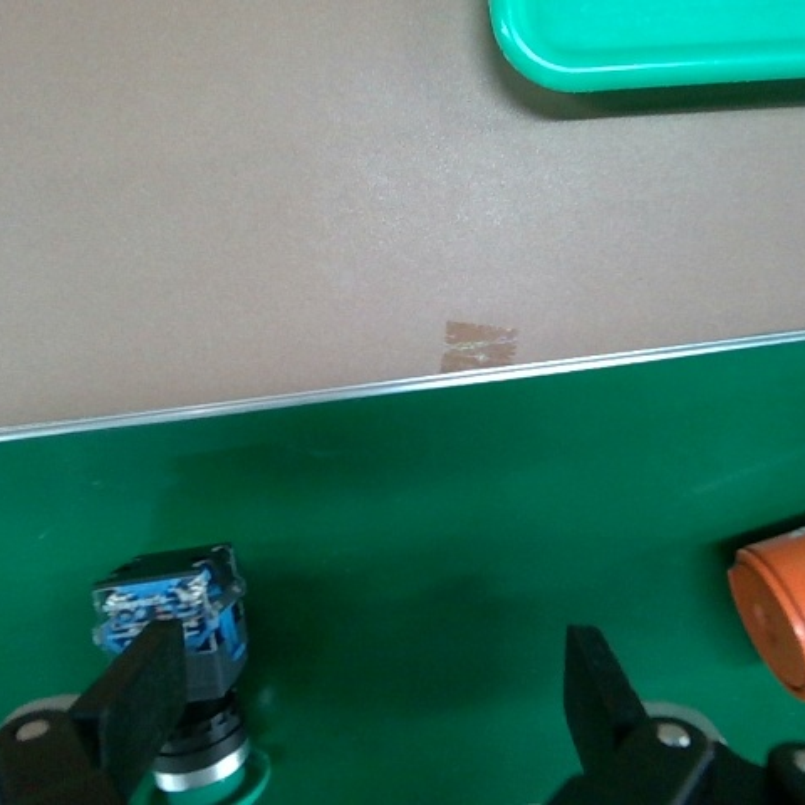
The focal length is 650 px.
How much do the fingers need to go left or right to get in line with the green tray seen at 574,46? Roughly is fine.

right: 7 centimeters

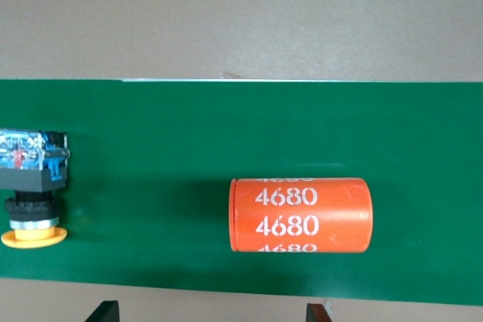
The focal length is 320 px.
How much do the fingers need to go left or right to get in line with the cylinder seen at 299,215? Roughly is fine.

right: 5 centimeters

